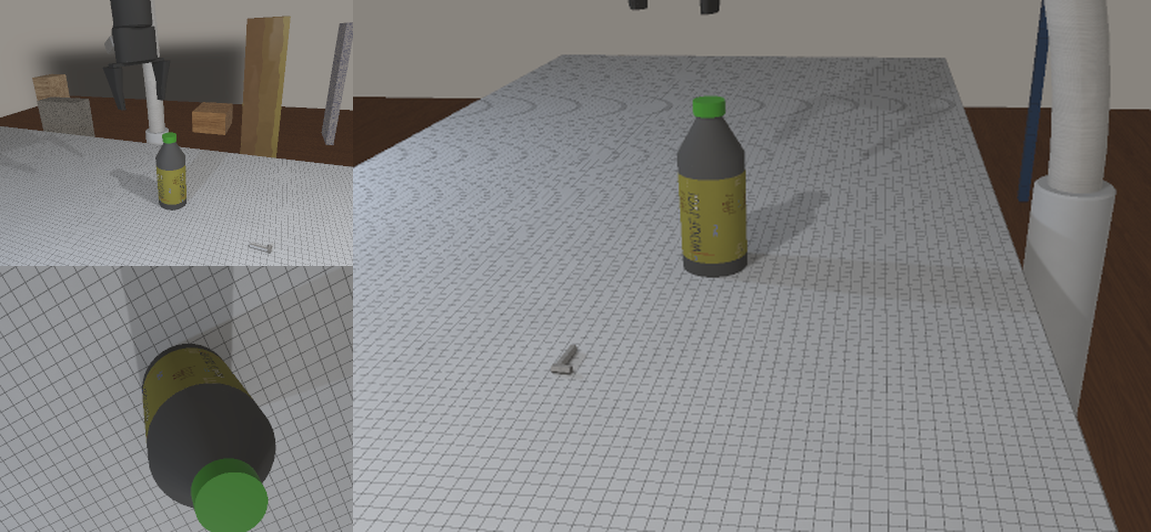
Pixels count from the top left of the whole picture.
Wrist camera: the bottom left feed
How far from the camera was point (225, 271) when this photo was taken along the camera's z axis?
0.330m

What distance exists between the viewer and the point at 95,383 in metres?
0.344

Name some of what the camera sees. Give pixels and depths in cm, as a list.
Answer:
- bottle (206, 439): 21.4 cm

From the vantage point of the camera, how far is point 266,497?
19.4cm

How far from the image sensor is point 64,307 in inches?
12.85

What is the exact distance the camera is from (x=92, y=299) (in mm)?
327

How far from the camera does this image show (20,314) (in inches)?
12.78
